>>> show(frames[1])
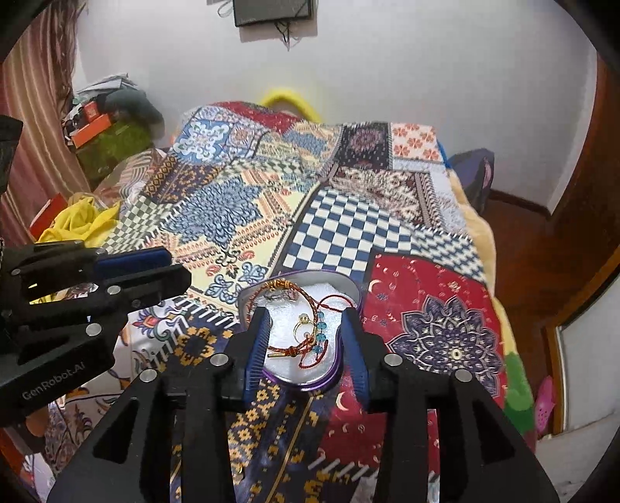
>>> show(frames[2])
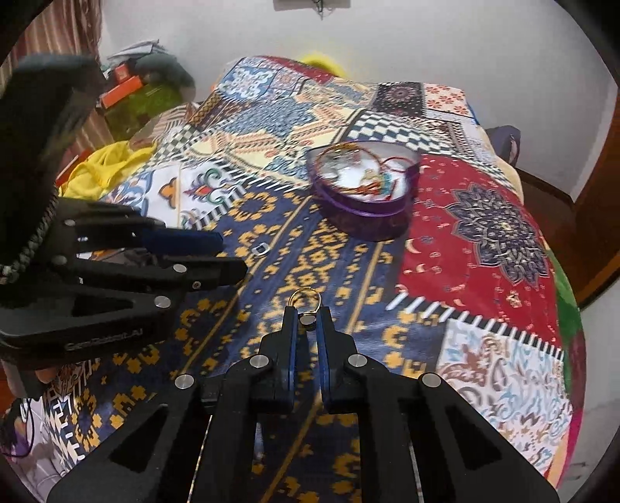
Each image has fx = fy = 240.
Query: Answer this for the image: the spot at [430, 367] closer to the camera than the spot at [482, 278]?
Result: Yes.
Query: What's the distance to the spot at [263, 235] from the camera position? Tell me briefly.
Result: About 17.7 centimeters.
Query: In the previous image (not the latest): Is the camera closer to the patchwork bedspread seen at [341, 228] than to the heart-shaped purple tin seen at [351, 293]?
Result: No.
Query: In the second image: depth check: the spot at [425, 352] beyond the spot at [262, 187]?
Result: No.
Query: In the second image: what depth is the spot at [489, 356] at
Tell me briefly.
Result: 9.2 centimeters, roughly.
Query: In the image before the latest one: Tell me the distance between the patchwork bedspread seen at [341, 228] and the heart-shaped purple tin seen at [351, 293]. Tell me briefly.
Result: It comes to 10.5 centimeters.
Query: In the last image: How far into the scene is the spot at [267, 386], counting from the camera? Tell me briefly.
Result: Close to 7.1 centimeters.
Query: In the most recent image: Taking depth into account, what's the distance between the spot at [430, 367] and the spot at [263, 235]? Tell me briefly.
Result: Estimated: 14.2 centimeters.
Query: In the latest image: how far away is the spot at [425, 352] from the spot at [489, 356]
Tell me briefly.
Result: 4.0 centimeters or so.
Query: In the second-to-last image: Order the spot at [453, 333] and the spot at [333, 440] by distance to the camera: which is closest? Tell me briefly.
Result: It's the spot at [333, 440].
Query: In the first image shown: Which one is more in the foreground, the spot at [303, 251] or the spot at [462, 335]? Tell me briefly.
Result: That's the spot at [462, 335].
